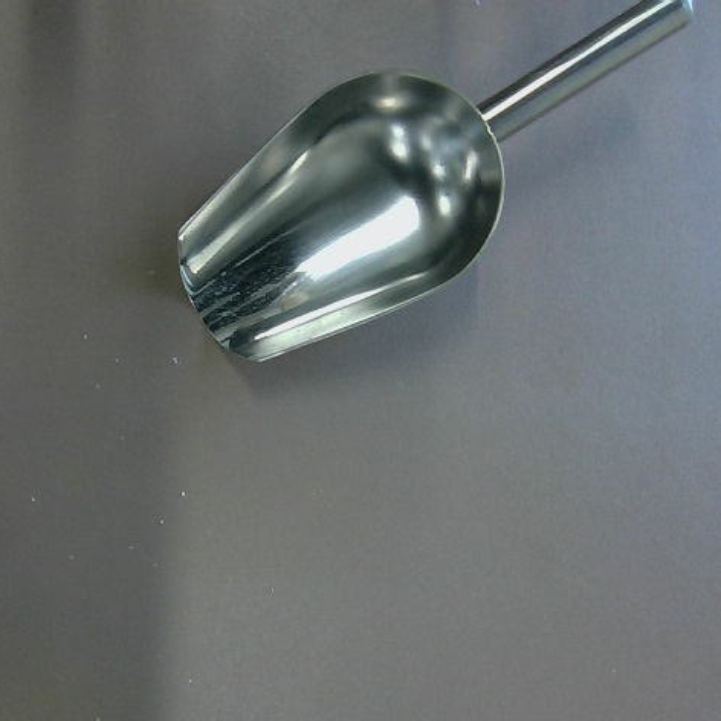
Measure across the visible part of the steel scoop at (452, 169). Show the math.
Actual size ~ 8.0 cm
Edges: (379, 73), (495, 225)
Apparent size = sqrt((495 - 379)**2 + (225 - 73)**2) = 191 px
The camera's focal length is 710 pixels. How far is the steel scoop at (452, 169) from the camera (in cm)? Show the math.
Depth = focal length * actual size / apparent size = 710 * 8.0 / 191 = 29.7 cm
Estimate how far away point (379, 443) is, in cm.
33.4
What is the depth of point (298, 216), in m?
0.31
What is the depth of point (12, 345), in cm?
33.4
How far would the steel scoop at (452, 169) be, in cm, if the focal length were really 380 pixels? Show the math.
Depth = focal length * actual size / apparent size = 380 * 8.0 / 191 = 15.9 cm
